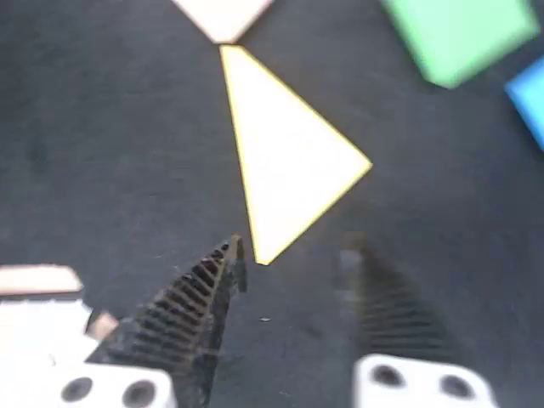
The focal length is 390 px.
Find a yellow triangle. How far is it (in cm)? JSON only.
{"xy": [286, 161], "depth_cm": 17.2}
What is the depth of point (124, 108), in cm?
16.1
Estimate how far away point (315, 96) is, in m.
0.159
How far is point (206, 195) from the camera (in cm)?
17.8
